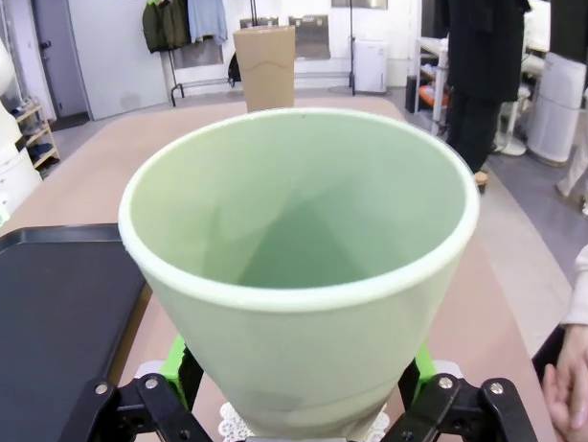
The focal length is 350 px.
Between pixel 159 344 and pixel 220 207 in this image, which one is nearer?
pixel 220 207

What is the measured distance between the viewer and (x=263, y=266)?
13.6 cm

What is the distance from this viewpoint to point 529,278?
1.323 metres

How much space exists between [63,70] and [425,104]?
433.9cm

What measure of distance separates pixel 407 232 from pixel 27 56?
17.128 feet

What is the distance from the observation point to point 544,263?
4.551 feet

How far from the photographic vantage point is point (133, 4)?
9.762 feet

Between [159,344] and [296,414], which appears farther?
[159,344]

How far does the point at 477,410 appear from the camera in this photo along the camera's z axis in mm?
79

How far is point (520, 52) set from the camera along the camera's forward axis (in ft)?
4.417

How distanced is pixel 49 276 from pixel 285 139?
0.996ft

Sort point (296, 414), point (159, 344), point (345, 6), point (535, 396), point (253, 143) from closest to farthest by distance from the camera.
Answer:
point (296, 414) < point (253, 143) < point (535, 396) < point (159, 344) < point (345, 6)

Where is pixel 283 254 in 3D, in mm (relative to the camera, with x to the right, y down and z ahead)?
(-4, 13, 136)

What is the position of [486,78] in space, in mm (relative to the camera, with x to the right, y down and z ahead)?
(967, -727, 1462)

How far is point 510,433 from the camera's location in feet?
0.207

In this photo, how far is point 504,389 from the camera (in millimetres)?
79

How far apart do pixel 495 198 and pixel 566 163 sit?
3.749 ft

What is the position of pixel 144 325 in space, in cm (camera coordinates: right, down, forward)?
(-11.3, 7.8, 23.7)

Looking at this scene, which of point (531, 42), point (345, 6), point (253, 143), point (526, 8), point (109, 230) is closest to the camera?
point (253, 143)

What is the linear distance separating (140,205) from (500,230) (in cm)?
189.6

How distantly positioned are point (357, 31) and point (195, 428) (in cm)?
393.8

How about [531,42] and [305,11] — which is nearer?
[531,42]

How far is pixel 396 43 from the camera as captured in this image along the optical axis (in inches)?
132.48
